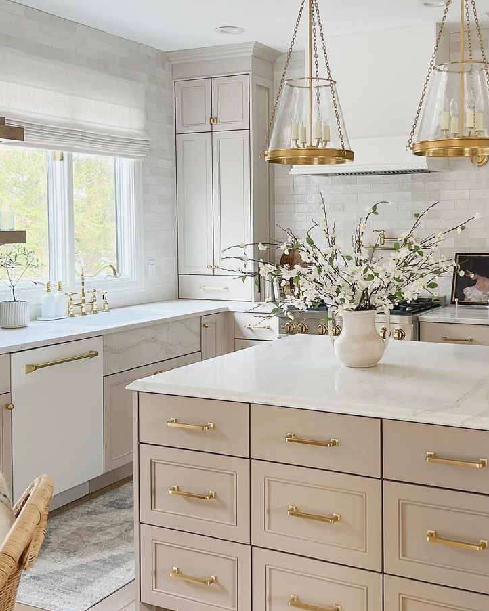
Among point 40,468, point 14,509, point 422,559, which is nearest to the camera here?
point 14,509

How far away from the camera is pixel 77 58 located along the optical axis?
476 centimetres

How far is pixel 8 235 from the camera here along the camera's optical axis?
12.9 ft

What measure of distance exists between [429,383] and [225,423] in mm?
666

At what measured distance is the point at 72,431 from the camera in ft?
12.9

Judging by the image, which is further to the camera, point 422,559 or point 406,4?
point 406,4

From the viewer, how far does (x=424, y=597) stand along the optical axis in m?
2.18

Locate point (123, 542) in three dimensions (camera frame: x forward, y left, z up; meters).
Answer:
(3.52, 0.54, -1.06)

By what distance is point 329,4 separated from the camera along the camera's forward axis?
4381mm

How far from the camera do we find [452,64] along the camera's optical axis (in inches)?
94.5

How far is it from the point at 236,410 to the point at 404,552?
26.0 inches

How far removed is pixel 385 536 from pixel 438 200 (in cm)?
329

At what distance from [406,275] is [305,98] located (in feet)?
2.23

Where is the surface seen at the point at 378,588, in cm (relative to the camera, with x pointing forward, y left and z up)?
(225, -39, -82)

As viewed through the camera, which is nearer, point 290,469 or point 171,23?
point 290,469

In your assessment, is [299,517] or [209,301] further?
[209,301]

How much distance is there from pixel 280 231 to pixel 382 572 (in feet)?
12.5

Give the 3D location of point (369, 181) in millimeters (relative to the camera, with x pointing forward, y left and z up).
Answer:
(5374, -860, 849)

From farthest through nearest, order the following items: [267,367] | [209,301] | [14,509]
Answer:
[209,301], [267,367], [14,509]

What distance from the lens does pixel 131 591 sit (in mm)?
3043

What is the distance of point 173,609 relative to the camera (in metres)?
2.65

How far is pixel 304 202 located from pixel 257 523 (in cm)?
354

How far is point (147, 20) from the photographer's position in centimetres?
469
